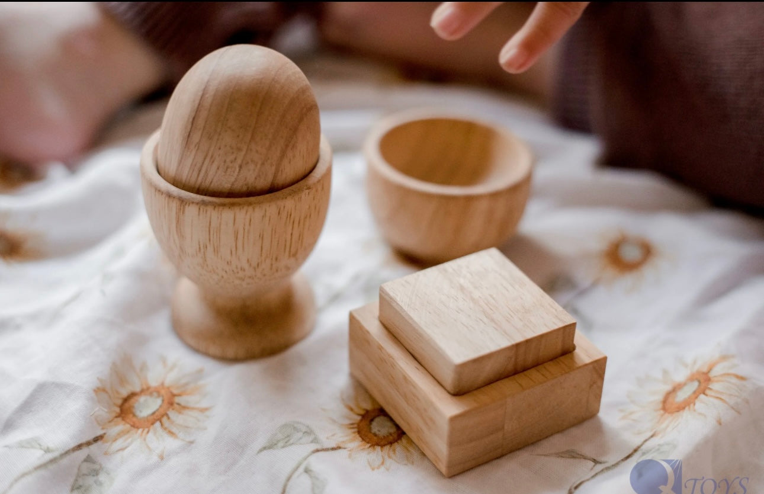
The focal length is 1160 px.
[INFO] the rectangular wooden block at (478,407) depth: 32.1 cm
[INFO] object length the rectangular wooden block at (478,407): 7.1 cm
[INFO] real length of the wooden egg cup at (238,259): 7.3 cm
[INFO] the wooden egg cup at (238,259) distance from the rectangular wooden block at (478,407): 8.1 cm
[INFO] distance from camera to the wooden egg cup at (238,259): 33.7 cm
